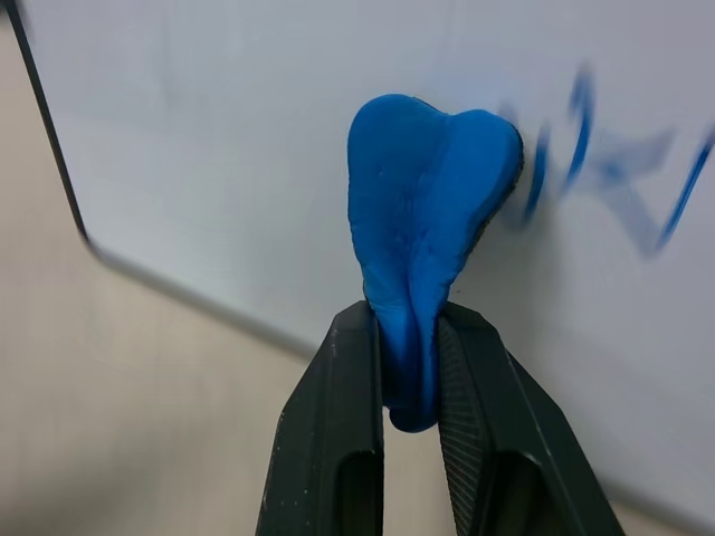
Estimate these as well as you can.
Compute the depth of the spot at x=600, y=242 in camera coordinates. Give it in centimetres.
The range from the camera to the spot at x=600, y=242 is 9.8 centimeters.
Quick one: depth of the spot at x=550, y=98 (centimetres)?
Seen from the camera, the spot at x=550, y=98 lies at a depth of 9.3 centimeters.
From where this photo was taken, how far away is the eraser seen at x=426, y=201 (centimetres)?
Looking through the camera, the eraser seen at x=426, y=201 is about 9.3 centimeters away.
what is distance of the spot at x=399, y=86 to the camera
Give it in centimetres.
The camera sees the spot at x=399, y=86 at a depth of 10.4 centimeters.
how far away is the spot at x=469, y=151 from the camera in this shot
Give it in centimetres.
As far as I can tell, the spot at x=469, y=151 is 9.0 centimeters from the camera.
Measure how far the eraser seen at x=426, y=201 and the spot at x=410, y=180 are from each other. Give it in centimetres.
Going straight from the eraser seen at x=426, y=201 to the spot at x=410, y=180 covers 0.6 centimeters.
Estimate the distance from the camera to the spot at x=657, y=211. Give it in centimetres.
The z-distance from the camera to the spot at x=657, y=211 is 9.0 centimeters.
